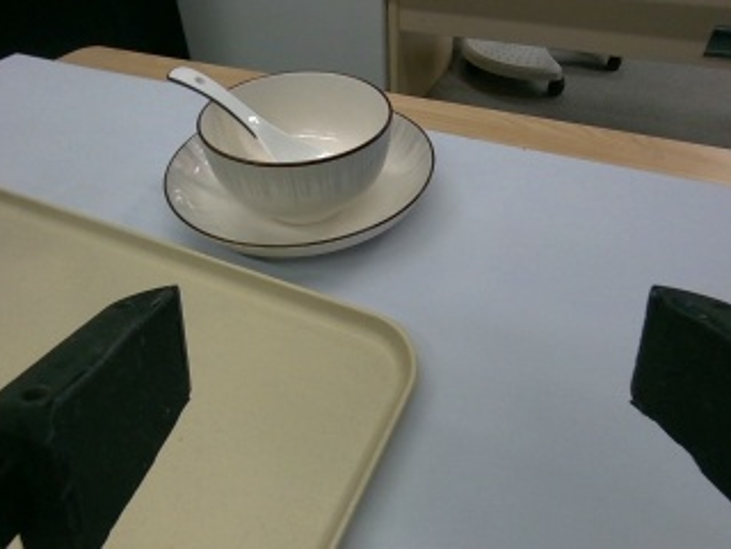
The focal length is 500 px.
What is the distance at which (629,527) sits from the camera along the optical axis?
0.19 m

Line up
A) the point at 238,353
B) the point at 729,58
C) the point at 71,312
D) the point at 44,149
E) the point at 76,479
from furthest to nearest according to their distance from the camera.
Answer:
the point at 729,58, the point at 44,149, the point at 71,312, the point at 238,353, the point at 76,479

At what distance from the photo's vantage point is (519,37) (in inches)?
51.39

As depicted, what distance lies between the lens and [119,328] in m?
0.07

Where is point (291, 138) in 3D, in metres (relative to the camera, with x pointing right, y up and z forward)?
(-0.049, 0.090, 0.328)

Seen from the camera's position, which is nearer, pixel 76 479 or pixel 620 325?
pixel 76 479

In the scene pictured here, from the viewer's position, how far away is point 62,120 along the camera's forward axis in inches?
18.32

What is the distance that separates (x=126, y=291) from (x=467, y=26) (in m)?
1.33

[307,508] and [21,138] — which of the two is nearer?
[307,508]

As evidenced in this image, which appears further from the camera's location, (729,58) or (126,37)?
(126,37)

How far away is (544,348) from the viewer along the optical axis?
255 mm

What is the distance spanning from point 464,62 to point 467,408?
2045 millimetres

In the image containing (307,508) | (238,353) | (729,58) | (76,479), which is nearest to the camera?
(76,479)

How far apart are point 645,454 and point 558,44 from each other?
131.1 centimetres

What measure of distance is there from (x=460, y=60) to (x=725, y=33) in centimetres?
105.5

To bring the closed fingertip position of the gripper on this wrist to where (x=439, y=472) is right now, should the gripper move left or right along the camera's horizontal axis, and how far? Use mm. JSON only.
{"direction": "right", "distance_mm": 23}

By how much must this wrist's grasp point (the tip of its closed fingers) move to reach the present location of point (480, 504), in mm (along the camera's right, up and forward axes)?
(39, -87, 90)

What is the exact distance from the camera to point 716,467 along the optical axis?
0.248ft

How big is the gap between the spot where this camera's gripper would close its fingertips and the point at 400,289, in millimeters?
177

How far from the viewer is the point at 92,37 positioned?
1281 millimetres

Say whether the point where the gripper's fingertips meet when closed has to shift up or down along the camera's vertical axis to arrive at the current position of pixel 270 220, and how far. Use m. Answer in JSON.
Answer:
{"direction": "up", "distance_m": 0.042}

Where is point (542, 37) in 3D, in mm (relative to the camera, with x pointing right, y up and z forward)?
(460, 614, 1282)

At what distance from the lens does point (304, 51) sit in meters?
1.54

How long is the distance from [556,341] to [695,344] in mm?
188

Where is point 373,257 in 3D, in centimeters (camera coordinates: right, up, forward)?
(0.5, 1.1, 30.9)

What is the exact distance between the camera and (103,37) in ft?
4.29

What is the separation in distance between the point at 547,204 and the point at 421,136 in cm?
9.9
